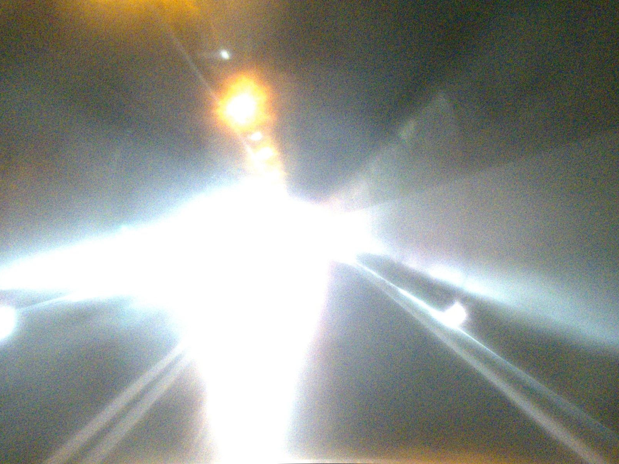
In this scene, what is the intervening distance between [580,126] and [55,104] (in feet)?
40.3

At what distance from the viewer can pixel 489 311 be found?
10.7 m

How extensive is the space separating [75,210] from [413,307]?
1073cm

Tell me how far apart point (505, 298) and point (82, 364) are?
305 inches

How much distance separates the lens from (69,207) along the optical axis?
1789 centimetres

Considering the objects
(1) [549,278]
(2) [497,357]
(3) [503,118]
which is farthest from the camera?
(3) [503,118]

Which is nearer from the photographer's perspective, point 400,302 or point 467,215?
point 400,302

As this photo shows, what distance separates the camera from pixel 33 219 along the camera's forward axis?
15.4 meters

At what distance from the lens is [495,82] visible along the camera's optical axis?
11.4 meters

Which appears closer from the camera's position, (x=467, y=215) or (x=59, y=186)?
(x=467, y=215)

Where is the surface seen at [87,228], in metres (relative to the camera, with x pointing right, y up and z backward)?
(-6.88, 0.11, -19.58)

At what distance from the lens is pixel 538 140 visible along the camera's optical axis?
9.86 metres

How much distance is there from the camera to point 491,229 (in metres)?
12.5

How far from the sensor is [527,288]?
33.6 ft

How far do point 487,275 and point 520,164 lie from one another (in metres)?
2.65

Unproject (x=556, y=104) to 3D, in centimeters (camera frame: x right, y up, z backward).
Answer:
(367, 181, -918)

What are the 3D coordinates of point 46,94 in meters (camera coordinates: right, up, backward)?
(-6.17, 3.08, -14.84)

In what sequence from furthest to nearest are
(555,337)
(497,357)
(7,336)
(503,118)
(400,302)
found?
(400,302)
(503,118)
(555,337)
(497,357)
(7,336)

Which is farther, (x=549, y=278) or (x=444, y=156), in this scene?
(x=444, y=156)

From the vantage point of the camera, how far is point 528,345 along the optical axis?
24.6 feet

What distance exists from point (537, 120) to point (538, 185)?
3.34ft

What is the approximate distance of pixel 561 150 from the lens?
9.09 meters

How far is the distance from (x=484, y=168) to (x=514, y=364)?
6.79 m
